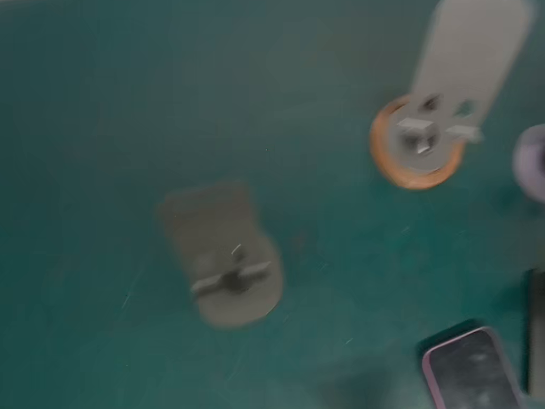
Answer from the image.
pixel <258, 130> vs the grey stand located at <222, 261> nearer: grey stand located at <222, 261>
closer: pixel <49, 235> or pixel <353, 360>: pixel <353, 360>
far object pixel <476, 56> vs pixel <364, 378>: pixel <364, 378>
d(pixel <523, 281>, the grey stand located at <222, 261>) (inches): 11.2
pixel <306, 301> camera depth (inches): 12.6
pixel <523, 281> distance from lens (inches): 12.3
